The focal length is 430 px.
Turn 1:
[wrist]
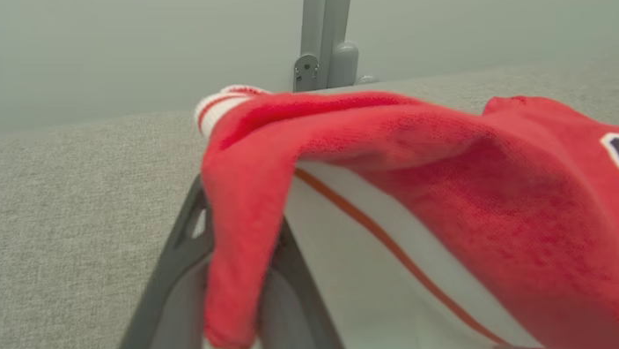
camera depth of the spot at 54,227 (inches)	7.2
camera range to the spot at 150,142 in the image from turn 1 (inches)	9.1
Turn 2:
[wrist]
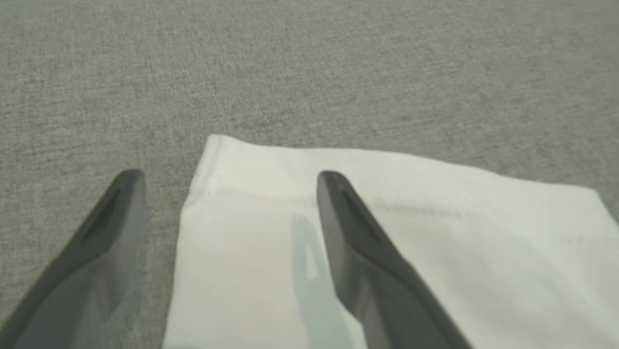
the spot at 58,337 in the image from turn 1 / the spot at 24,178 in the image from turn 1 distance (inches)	3.8
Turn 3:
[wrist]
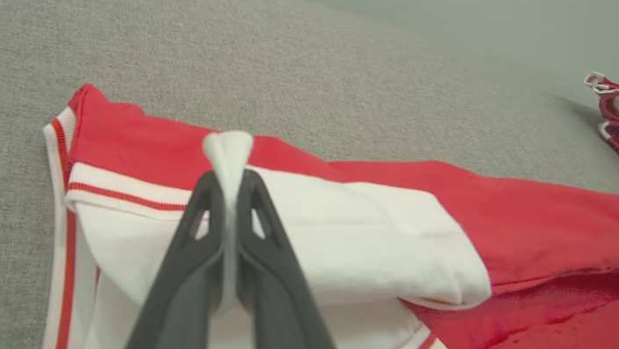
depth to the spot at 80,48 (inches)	8.3
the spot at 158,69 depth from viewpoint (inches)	9.0
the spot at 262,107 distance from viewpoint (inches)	9.8
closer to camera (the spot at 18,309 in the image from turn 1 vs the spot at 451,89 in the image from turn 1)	spot at 18,309 in the image from turn 1
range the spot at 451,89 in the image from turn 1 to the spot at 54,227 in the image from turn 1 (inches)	9.5
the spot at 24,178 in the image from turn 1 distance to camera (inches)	8.0
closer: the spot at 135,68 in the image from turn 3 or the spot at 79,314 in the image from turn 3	spot at 79,314 in the image from turn 3
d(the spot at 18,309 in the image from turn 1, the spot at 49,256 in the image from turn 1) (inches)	1.0
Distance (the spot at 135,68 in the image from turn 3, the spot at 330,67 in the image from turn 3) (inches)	5.8
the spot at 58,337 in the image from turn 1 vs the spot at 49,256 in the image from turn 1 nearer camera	spot at 58,337 in the image from turn 1
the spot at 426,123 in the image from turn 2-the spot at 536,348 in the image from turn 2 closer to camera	spot at 536,348 in the image from turn 2
